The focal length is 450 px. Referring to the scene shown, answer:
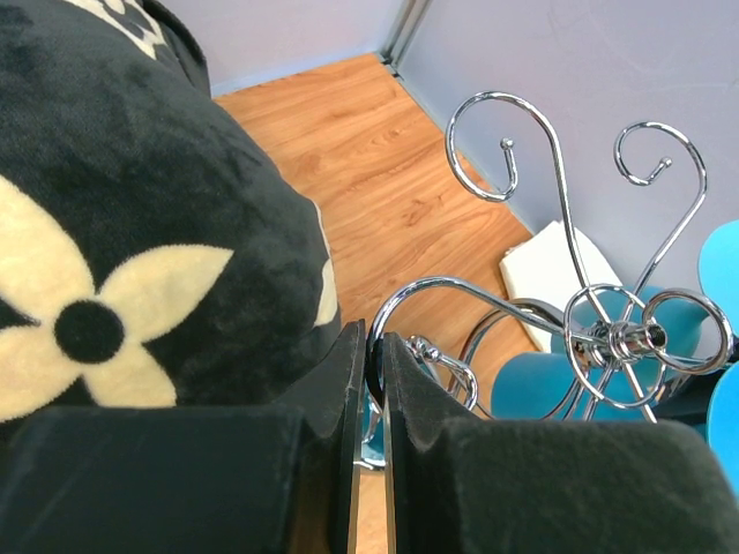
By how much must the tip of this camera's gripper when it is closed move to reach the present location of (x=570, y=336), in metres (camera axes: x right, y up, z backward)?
(0.092, -0.007, -0.061)

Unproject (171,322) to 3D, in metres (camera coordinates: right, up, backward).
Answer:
(-0.120, -0.024, -0.262)

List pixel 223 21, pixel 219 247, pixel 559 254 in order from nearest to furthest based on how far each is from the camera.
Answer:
pixel 219 247, pixel 223 21, pixel 559 254

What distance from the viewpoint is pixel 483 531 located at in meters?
0.03

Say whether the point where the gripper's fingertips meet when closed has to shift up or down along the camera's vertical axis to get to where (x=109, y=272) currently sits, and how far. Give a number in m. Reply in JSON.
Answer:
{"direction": "up", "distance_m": 0.023}

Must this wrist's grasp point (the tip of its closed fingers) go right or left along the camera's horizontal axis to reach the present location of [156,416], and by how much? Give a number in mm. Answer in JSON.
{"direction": "left", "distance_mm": 16}

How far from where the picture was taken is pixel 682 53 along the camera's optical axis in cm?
52.2

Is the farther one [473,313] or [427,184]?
[427,184]

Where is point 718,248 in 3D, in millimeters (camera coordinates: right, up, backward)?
(181, 17, -236)

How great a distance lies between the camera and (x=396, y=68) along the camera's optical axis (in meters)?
0.81

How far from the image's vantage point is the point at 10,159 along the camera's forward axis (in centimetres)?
21.4

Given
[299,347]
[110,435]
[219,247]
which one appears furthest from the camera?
[299,347]

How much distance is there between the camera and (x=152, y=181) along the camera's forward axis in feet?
0.83

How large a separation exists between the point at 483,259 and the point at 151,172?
48.2cm

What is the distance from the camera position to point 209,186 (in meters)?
0.27

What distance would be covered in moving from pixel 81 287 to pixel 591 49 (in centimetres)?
64.1

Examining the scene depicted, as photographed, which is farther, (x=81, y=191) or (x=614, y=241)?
(x=614, y=241)

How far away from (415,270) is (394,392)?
504mm

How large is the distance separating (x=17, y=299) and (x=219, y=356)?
11.5cm

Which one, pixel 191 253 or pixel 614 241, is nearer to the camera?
pixel 191 253

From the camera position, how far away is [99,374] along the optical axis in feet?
0.79

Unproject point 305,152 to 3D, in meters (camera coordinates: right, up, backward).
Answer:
(-0.096, 0.173, -0.608)

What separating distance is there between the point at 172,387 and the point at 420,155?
0.52 metres

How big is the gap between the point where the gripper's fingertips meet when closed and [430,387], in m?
0.06

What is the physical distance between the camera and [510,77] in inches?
26.77

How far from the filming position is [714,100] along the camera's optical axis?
52.2 cm

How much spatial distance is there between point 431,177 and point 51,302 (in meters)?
0.55
